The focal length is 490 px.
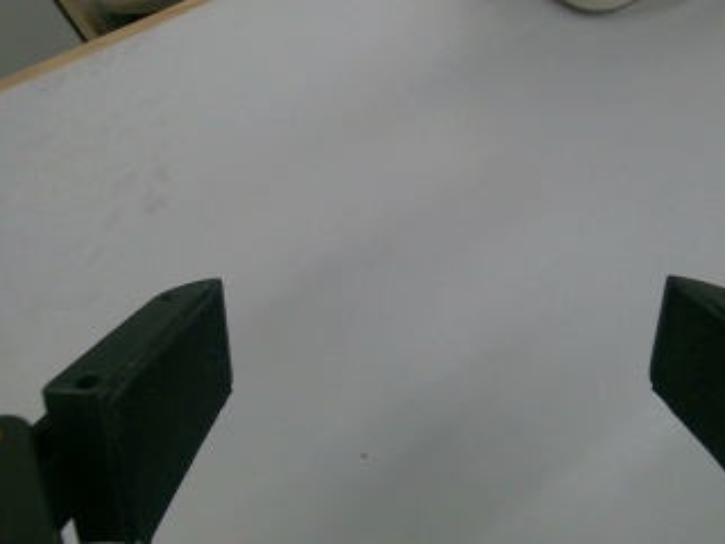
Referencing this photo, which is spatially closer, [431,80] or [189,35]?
[431,80]

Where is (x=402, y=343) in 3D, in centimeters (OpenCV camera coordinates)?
(1.5, 2.6, 17.8)

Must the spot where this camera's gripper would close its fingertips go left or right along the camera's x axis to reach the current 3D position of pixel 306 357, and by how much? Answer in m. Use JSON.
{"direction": "left", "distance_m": 0.036}

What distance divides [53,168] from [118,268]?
0.099m

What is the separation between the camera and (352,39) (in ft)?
0.981

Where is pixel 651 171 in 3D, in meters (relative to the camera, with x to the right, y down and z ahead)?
(0.122, -0.042, 0.200)

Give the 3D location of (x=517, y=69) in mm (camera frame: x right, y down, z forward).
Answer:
(82, -106, 253)

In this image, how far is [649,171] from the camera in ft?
0.656

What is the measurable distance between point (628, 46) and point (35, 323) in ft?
1.029

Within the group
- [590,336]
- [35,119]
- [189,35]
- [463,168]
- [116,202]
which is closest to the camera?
[590,336]

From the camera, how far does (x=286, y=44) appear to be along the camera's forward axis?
310 millimetres

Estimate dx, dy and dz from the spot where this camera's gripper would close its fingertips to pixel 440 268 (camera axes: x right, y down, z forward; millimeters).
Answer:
(16, -9, 81)

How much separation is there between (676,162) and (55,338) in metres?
0.272

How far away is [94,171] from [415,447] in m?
0.229

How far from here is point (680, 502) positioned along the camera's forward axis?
133 millimetres

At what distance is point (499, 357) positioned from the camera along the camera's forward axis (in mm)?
168

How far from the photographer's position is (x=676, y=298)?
0.083m

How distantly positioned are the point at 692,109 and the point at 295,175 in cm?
18.5

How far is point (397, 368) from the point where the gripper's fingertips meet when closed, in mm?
66

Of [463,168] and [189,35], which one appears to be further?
[189,35]

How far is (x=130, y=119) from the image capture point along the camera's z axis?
0.296m

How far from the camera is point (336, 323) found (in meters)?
0.189

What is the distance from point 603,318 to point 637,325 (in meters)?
0.011

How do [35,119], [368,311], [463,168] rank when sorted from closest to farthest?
[368,311] < [463,168] < [35,119]

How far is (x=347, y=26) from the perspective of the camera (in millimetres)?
309

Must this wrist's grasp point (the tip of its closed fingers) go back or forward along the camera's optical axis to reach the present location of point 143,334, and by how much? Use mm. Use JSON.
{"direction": "back", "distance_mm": 35}

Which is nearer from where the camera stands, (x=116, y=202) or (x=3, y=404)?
(x=3, y=404)
